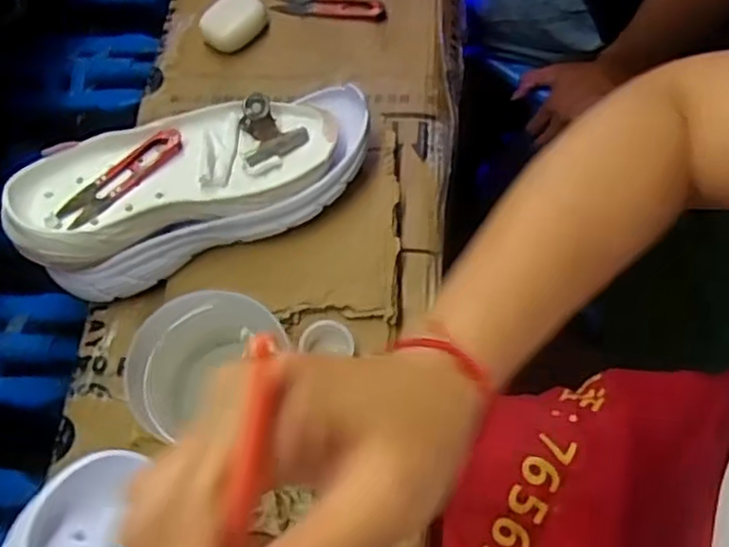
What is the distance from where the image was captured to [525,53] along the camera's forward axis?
2.850 feet

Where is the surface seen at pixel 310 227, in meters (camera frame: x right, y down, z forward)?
(-0.040, -0.034, 0.522)

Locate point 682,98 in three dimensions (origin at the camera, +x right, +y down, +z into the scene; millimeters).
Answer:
(144, -79, 317)

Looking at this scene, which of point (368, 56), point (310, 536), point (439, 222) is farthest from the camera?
point (368, 56)

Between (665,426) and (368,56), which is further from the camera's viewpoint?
(368,56)

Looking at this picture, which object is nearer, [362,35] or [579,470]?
[579,470]

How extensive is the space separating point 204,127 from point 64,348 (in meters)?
0.206

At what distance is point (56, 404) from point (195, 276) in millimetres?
151

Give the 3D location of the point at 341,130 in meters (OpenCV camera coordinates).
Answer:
(-0.017, -0.105, 0.517)

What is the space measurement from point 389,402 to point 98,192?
0.351 m

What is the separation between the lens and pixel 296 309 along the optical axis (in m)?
0.493

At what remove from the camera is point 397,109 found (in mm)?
581

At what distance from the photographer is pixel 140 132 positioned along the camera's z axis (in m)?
0.500

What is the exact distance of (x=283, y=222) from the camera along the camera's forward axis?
50.6cm

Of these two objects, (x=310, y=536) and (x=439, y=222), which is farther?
(x=439, y=222)

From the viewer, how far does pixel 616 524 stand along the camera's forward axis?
44.9 centimetres

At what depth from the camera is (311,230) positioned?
522 mm

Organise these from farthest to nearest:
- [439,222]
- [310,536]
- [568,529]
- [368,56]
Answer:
[368,56] → [439,222] → [568,529] → [310,536]

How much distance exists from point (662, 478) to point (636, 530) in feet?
0.120

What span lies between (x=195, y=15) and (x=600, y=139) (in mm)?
440

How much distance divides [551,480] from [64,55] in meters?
0.589

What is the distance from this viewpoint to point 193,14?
0.639m

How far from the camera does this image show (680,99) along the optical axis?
0.317 meters
